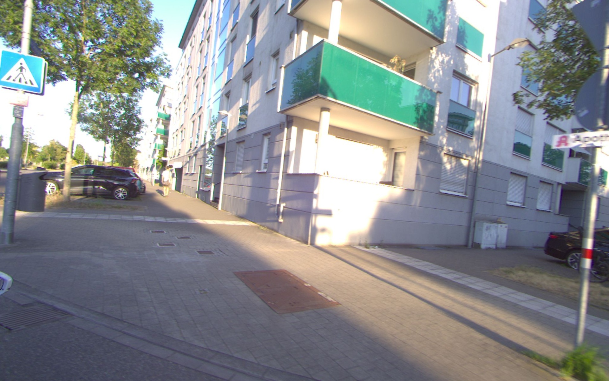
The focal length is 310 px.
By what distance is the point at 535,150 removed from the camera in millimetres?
14635

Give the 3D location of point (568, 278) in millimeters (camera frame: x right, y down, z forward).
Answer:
(6689, 1955, 7983)

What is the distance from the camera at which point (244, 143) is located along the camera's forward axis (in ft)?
44.8

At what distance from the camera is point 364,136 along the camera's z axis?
35.4 ft

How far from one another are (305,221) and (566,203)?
1958cm

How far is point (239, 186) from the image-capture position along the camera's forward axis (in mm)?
13505

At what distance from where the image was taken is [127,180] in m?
15.0

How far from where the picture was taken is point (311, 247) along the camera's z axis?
7813 mm

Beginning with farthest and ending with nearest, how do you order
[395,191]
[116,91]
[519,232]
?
[519,232], [116,91], [395,191]

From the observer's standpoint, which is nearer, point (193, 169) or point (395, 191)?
point (395, 191)

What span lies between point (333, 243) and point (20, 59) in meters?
7.26

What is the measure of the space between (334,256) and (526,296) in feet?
12.2

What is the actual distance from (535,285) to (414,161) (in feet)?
15.8

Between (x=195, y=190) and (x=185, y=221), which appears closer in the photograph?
(x=185, y=221)

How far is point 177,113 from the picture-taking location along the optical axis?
3574 cm

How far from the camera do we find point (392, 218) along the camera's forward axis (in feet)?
31.6

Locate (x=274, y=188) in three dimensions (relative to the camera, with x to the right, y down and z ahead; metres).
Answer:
(-1.03, -0.32, 10.23)

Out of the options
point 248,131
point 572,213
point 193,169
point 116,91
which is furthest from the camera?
point 193,169

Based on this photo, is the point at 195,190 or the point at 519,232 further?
the point at 195,190

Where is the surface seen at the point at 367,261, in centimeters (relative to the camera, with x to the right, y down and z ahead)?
(139, 135, 706)

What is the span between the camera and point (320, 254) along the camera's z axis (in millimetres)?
7170

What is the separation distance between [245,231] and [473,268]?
6.22 metres

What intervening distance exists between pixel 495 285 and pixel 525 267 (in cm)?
305
